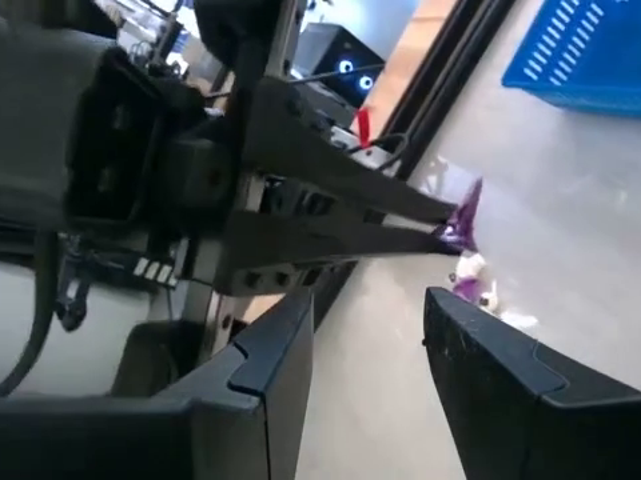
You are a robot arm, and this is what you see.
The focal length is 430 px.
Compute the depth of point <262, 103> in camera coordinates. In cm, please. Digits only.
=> 14.5
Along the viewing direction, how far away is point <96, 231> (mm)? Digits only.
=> 129
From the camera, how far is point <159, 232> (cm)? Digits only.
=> 15.0
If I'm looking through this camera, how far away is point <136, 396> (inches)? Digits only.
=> 5.7
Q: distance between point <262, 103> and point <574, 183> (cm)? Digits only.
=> 27.0
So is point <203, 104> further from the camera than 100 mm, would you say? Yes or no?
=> Yes.
